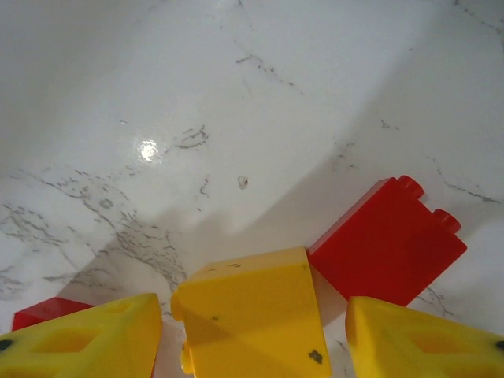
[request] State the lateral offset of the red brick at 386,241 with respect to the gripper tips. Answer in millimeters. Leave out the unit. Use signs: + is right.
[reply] 41
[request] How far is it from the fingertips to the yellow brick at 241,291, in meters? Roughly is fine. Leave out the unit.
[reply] 0.01
